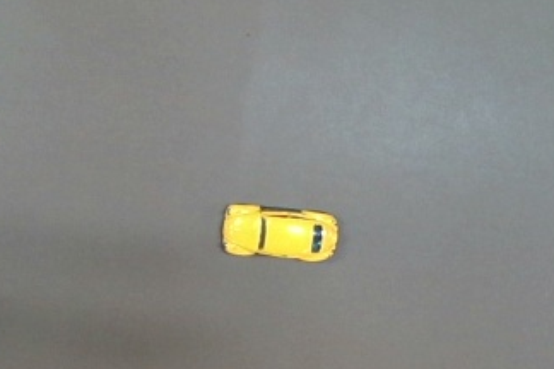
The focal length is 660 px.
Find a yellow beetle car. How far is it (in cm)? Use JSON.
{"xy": [253, 229], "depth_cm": 59.1}
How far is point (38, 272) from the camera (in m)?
0.638
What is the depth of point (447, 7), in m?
0.595
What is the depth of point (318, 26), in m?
0.601
